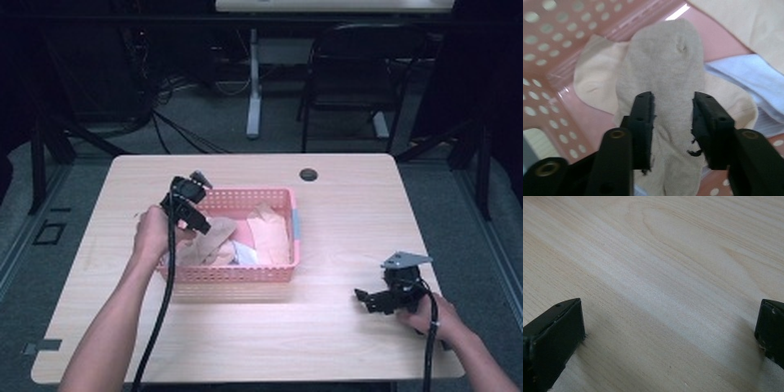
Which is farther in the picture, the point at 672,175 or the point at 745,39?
the point at 745,39

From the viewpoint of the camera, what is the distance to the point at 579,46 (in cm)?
18.2

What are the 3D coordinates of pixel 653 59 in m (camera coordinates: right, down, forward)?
(0.000, -0.033, 0.156)

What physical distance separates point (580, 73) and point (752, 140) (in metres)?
0.164

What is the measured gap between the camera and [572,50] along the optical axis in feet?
0.590

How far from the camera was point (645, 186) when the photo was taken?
146 millimetres

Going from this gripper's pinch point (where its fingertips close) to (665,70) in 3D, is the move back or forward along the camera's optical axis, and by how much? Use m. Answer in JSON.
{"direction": "forward", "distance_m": 0.040}

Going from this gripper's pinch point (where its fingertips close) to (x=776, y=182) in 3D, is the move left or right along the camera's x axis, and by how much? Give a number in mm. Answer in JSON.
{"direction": "right", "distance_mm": 22}

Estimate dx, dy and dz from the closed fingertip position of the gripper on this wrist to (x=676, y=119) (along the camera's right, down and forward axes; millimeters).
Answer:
(7, 10, 32)

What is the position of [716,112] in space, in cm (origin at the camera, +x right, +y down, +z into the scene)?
(3.0, 0.7, 8.3)

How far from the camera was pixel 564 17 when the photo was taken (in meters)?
0.141

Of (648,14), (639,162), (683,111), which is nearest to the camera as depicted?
(639,162)

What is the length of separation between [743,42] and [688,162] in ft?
0.444

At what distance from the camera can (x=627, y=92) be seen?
157 millimetres

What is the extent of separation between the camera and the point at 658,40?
0.519 ft

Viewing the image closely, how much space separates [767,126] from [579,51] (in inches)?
7.96

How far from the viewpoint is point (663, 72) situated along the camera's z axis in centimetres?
15.3

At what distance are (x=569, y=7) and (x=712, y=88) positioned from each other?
0.448 ft

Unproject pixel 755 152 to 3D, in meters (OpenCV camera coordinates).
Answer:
(0.035, 0.019, 0.059)

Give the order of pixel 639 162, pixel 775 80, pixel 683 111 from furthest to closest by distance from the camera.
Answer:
pixel 775 80 → pixel 683 111 → pixel 639 162

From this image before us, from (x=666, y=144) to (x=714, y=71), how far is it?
8.3 centimetres

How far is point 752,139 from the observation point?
0.219 feet

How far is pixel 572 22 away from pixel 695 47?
108 millimetres

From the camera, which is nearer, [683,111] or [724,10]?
[683,111]

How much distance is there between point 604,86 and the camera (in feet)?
0.601

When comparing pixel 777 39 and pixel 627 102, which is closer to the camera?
pixel 627 102

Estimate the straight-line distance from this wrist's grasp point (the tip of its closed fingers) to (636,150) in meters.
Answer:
0.044
